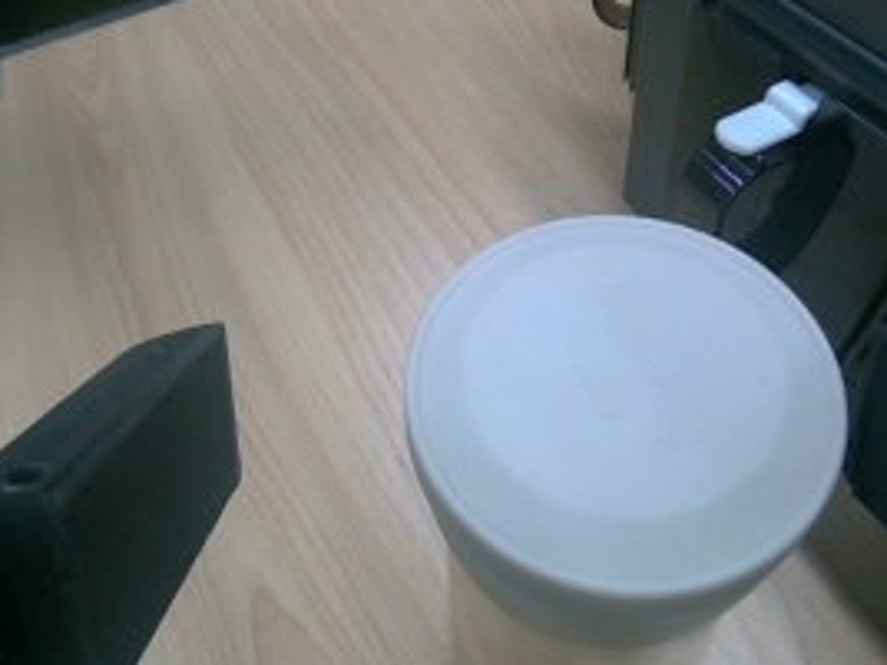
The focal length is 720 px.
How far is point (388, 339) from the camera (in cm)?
29.5
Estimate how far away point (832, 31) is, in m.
0.182
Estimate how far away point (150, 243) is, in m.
0.342
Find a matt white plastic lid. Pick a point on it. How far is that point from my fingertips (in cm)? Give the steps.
Where the fingertips would meet: at (535, 351), depth: about 11.2 cm
Matt white plastic lid: at (627, 395), depth: about 10.7 cm
Ahead = object depth - fingertip depth = 10.7 - 11.2 = -0.5 cm
Right of the fingertips: about 1.3 cm
Down from the fingertips: about 0.6 cm
Total distance = sqrt(ahead^2 + right^2 + down^2) = sqrt((-0.5)^2 + 1.3^2 + 0.6^2) = 1.5 cm
